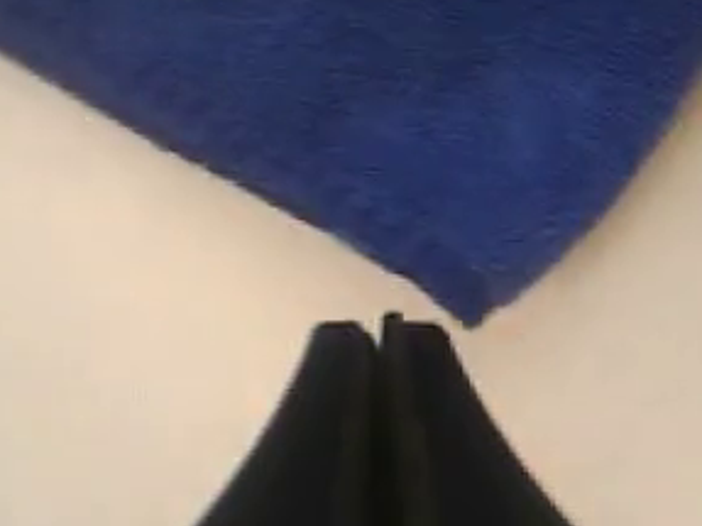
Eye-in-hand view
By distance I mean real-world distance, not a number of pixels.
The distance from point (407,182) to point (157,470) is 66 mm.
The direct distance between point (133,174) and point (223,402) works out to 40 mm.
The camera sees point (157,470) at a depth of 206 mm.
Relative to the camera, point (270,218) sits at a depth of 190 mm.
